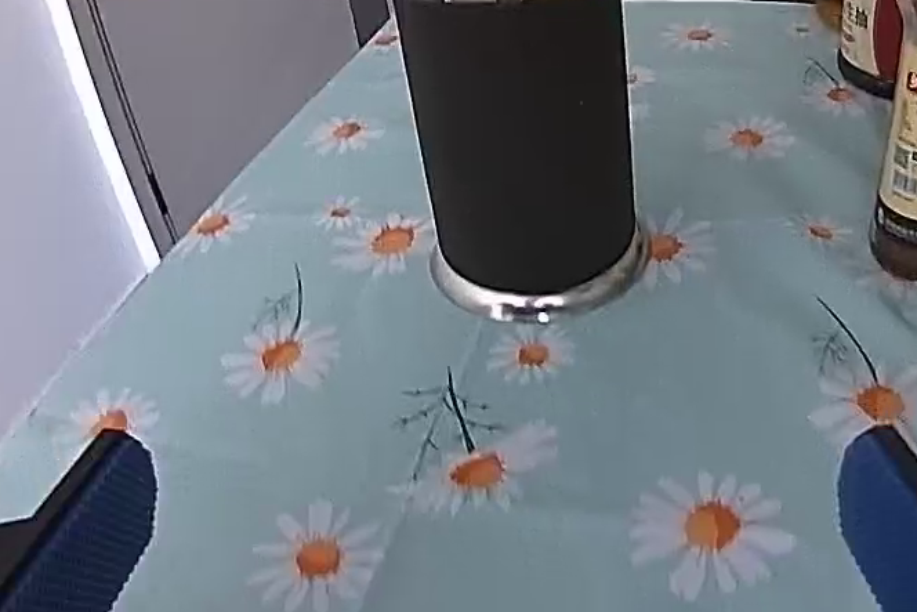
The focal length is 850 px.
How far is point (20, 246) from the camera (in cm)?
158.1
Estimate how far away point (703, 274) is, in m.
0.437
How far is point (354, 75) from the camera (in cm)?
72.6
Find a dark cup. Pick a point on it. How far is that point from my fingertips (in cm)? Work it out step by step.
Where the fingertips would meet: at (499, 440), depth ≈ 12.9 cm
Dark cup: at (519, 102), depth ≈ 37.3 cm
Ahead = object depth − fingertip depth = 37.3 − 12.9 = 24.4 cm
Right of the fingertips ≈ 1.1 cm
Down from the fingertips ≈ -8.2 cm
Straight-line distance = √(ahead² + right² + down²) = √(24.4² + 1.1² + (-8.2)²) = 25.8 cm
